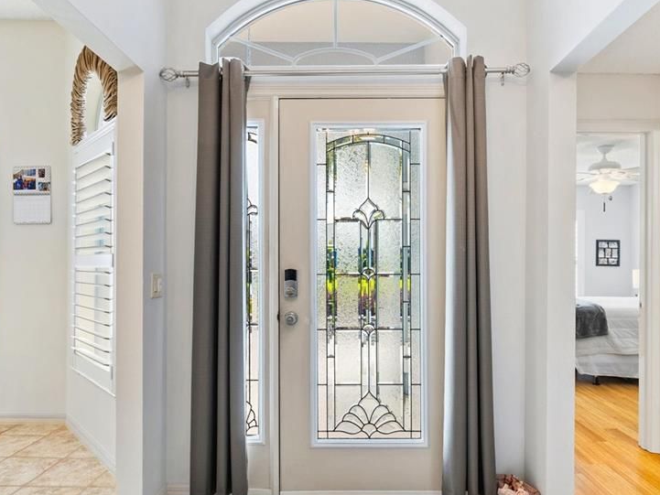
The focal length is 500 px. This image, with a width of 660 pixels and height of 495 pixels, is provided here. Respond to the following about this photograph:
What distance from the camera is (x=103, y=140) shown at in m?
3.00

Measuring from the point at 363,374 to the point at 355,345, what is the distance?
16 cm

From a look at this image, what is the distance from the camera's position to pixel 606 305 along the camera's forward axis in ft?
17.6

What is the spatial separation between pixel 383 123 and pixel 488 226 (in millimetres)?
737

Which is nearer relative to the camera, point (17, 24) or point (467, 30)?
point (467, 30)

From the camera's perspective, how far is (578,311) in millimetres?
5014

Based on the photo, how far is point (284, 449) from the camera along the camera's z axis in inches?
98.9

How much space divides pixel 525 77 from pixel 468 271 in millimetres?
1013

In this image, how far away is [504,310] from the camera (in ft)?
8.08

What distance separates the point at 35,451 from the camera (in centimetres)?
318

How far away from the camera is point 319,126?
2.59 m

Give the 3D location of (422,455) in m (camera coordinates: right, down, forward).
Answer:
(0.47, 1.06, 2.48)

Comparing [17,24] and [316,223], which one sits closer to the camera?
[316,223]

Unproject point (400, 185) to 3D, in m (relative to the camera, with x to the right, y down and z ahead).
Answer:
(0.36, -0.31, 2.57)

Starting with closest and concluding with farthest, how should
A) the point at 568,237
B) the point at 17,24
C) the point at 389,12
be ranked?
1. the point at 568,237
2. the point at 389,12
3. the point at 17,24

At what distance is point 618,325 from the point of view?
500 cm

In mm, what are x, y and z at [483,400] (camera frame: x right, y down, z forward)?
(729, 725, 2315)

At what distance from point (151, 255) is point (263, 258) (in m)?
0.53

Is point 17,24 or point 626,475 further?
point 17,24

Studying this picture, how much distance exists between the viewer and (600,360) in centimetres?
493

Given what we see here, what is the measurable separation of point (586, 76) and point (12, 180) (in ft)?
13.5

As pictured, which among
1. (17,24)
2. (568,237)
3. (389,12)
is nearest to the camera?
(568,237)

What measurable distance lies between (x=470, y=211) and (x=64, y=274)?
2.98 m
